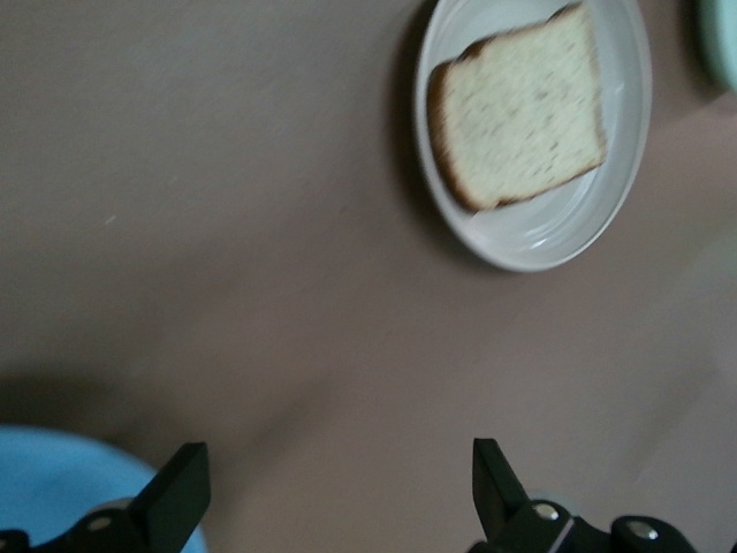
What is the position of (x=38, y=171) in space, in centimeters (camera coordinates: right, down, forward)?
(-13.7, -4.5, 18.2)

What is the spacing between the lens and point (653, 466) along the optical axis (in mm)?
478

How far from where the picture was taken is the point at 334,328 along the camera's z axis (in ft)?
0.858

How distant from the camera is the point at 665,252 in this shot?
412mm

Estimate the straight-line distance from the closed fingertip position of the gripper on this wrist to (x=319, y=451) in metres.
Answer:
0.118

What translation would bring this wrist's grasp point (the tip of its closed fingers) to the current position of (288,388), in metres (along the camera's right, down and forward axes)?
(-0.037, -0.001, 0.090)

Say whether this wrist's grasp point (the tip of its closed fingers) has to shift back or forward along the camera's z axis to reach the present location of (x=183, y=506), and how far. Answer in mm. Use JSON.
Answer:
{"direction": "back", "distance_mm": 35}

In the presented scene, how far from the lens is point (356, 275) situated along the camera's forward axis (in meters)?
0.262

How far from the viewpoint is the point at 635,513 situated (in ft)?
1.567

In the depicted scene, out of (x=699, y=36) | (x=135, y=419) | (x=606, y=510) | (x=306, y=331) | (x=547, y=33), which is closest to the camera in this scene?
(x=135, y=419)

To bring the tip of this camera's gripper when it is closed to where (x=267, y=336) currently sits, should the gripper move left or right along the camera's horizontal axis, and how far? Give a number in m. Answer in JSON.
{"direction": "left", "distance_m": 0.047}

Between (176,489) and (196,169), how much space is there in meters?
0.143

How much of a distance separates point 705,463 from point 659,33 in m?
0.492

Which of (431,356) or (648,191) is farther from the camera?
(648,191)

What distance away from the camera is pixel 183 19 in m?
0.197

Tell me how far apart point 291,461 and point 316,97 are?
0.676 feet

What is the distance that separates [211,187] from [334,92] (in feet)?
0.269

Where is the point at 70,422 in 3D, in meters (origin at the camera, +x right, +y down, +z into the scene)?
(-0.139, 0.065, 0.203)

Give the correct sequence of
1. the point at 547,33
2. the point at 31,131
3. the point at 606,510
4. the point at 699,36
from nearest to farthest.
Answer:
the point at 31,131 < the point at 547,33 < the point at 699,36 < the point at 606,510

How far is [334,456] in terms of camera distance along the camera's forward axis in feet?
0.913

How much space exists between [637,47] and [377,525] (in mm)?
381

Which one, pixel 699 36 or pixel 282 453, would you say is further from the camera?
pixel 699 36

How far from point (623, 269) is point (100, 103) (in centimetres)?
39.4

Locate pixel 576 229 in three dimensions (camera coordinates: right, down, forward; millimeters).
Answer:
(147, -37, 320)

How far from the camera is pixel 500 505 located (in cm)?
11.6

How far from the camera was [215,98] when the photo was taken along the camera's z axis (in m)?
0.209

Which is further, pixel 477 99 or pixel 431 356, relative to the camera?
pixel 431 356
